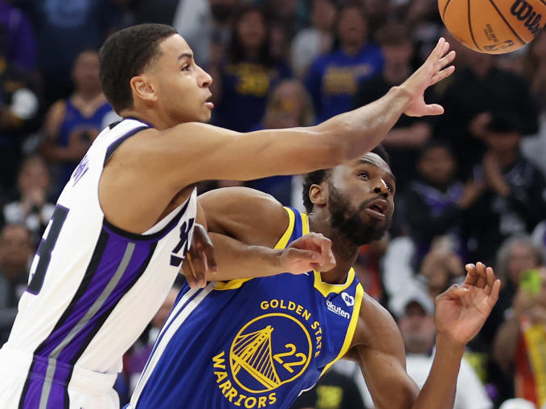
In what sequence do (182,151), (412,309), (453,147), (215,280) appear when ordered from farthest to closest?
1. (453,147)
2. (412,309)
3. (215,280)
4. (182,151)

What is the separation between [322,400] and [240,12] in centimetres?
933

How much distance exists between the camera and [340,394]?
21451 mm

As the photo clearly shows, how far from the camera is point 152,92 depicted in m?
10.1

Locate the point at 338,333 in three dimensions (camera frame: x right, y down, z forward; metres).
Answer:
(0.29, 0.56, 12.14)

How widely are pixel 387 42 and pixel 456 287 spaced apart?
15155 millimetres

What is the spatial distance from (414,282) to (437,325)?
11.8m

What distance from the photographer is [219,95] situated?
28790 mm

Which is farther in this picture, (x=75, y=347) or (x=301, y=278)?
(x=301, y=278)

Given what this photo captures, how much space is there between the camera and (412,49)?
27.5m

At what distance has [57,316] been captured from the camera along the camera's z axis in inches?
386

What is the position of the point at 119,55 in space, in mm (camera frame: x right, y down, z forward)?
(-561, -547, 10149)

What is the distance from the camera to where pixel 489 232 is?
25.7m

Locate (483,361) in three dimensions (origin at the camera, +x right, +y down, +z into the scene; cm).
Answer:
(179, 134, 2357)

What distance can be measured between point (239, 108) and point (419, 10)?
2.21m

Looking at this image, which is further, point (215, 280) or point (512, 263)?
point (512, 263)

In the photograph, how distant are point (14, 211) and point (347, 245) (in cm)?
1397

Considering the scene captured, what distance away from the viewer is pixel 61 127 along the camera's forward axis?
27.7 m

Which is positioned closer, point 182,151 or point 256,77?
point 182,151

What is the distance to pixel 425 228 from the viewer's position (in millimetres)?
25229

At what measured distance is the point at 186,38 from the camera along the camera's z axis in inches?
1144

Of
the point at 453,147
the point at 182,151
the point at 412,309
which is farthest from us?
the point at 453,147

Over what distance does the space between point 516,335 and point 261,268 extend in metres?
12.3
